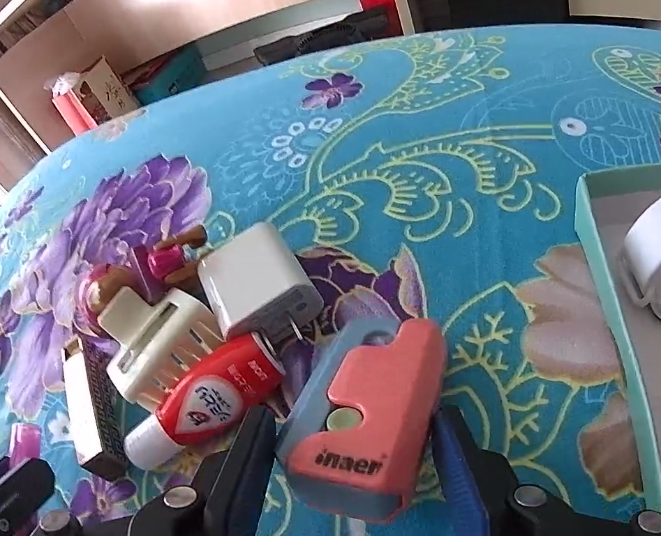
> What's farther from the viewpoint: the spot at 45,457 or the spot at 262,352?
The spot at 45,457.
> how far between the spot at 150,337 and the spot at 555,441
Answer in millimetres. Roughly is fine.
170 millimetres.
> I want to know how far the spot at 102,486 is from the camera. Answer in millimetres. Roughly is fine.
158 millimetres.
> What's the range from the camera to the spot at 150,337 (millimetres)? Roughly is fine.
181 millimetres.
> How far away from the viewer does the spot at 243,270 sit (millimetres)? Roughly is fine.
177 millimetres.
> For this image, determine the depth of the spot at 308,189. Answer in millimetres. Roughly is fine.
228 millimetres.
